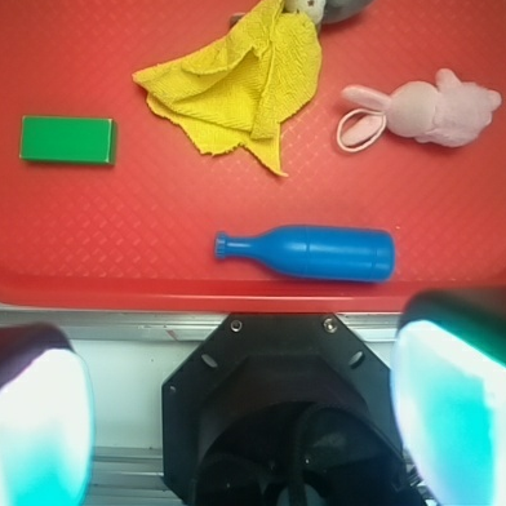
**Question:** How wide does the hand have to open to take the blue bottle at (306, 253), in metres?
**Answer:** The width across the blue bottle at (306, 253) works out to 0.032 metres.

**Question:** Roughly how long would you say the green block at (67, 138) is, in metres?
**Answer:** The longest measurement of the green block at (67, 138) is around 0.061 metres.

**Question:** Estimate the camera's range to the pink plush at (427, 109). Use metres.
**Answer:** The pink plush at (427, 109) is at a depth of 0.258 metres.

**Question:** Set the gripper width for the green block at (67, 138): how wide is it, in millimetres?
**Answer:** Measured across, the green block at (67, 138) comes to 29 millimetres.

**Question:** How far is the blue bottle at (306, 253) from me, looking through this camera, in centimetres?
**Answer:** The camera is separated from the blue bottle at (306, 253) by 25.8 centimetres.

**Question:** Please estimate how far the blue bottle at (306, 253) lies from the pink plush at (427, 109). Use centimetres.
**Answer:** The real-world distance between the blue bottle at (306, 253) and the pink plush at (427, 109) is approximately 11.6 centimetres.

